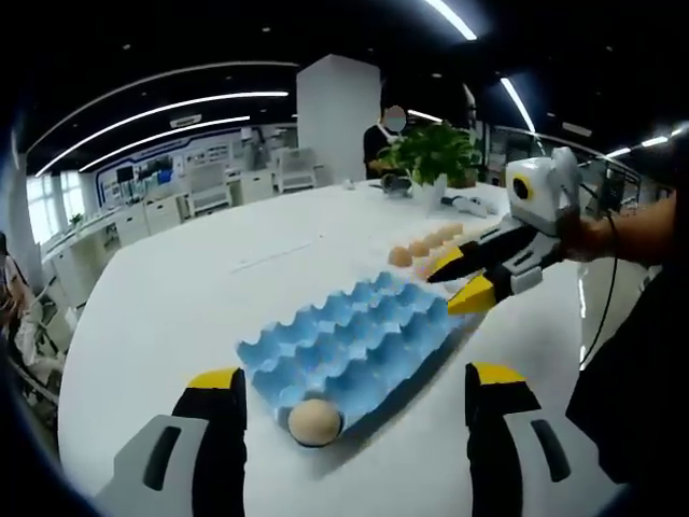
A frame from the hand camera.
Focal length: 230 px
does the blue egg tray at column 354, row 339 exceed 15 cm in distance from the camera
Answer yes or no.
yes
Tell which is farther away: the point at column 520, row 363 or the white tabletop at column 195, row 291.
The farther one is the white tabletop at column 195, row 291.
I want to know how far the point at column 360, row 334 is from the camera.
24.1 cm, roughly.
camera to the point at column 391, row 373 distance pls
About 19.1 cm.
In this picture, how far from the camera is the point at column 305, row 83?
Looks like 288.6 cm.
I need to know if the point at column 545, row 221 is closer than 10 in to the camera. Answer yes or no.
yes
